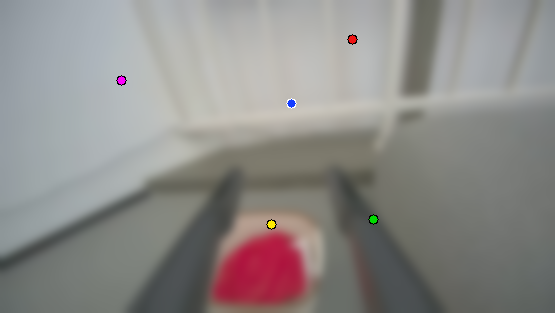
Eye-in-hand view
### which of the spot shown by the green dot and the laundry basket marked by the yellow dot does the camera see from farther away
The laundry basket marked by the yellow dot.

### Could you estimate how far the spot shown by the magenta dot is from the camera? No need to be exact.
0.74 m.

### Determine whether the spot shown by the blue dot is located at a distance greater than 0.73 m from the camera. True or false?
True.

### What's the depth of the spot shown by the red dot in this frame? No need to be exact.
0.86 m.

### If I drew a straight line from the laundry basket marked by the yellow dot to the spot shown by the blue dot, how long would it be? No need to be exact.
0.65 m.

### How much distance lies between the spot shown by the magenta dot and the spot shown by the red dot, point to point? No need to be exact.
0.90 m.

